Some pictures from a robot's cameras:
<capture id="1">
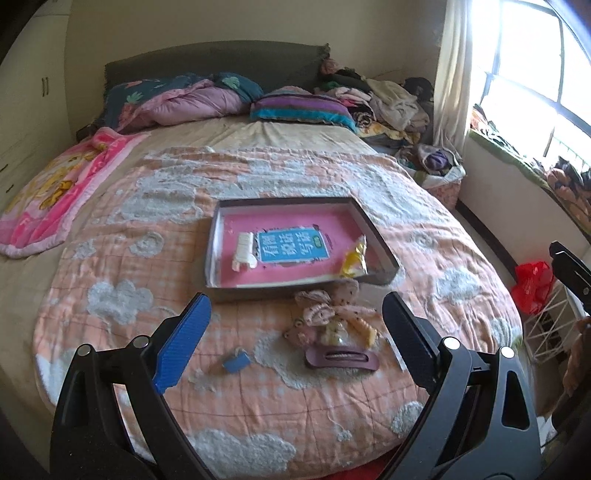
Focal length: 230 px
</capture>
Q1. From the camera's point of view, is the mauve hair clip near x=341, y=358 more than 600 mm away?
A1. No.

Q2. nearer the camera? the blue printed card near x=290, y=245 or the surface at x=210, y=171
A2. blue printed card near x=290, y=245

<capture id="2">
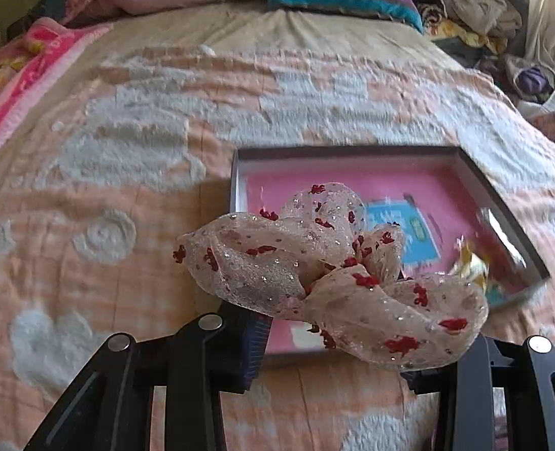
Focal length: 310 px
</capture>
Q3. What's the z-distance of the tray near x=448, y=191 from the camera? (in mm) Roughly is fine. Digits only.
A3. 354

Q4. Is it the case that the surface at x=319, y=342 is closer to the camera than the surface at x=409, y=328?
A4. No.

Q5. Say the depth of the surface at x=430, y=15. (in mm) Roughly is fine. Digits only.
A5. 1167

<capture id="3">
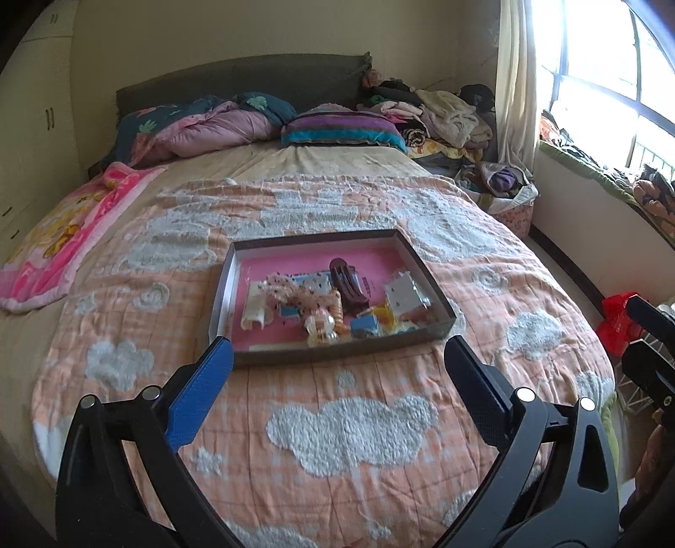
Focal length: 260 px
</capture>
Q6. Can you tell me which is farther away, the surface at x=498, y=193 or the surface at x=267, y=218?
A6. surface at x=498, y=193

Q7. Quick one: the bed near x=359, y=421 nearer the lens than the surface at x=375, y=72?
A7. Yes.

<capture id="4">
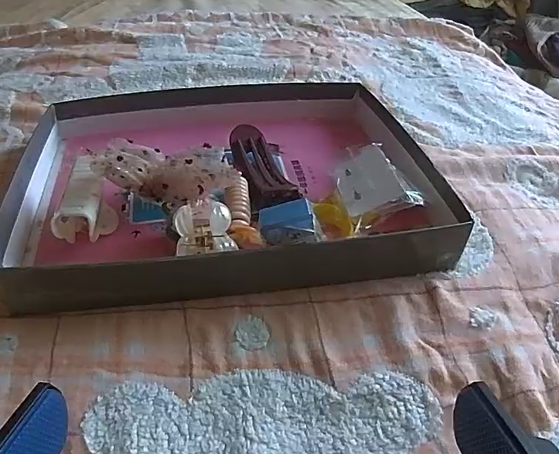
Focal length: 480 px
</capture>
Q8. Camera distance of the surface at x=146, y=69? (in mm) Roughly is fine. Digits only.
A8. 524

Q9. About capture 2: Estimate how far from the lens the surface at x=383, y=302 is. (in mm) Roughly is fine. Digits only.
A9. 73

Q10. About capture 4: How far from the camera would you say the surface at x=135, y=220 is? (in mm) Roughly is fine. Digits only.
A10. 327

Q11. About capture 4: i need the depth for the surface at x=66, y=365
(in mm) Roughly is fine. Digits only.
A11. 231

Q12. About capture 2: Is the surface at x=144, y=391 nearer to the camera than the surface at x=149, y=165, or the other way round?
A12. surface at x=144, y=391

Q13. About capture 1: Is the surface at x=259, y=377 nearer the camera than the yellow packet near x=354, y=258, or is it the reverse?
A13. surface at x=259, y=377

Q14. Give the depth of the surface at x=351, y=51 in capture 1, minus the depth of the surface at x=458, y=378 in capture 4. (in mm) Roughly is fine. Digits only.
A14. 1421

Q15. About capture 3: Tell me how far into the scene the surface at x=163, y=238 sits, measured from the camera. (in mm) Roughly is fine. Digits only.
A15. 484

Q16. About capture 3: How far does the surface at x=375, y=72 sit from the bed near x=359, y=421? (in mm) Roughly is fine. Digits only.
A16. 2198

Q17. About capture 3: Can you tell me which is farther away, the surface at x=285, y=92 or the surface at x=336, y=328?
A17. surface at x=285, y=92

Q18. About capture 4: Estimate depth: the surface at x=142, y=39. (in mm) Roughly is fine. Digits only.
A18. 633

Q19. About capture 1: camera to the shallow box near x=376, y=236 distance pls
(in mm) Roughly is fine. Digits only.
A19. 419

